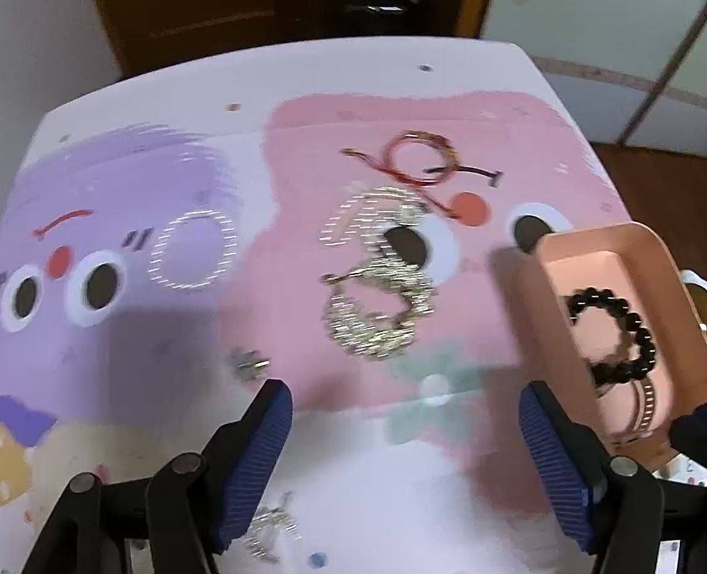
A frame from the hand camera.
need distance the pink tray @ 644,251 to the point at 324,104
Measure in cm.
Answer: Looks like 32.7 centimeters.
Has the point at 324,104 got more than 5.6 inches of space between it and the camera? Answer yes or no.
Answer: yes
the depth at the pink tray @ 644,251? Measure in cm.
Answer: 26.0 centimeters or so.
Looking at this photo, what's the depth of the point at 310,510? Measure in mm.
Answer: Depth: 213 millimeters.
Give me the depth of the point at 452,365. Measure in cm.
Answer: 25.1 centimeters.
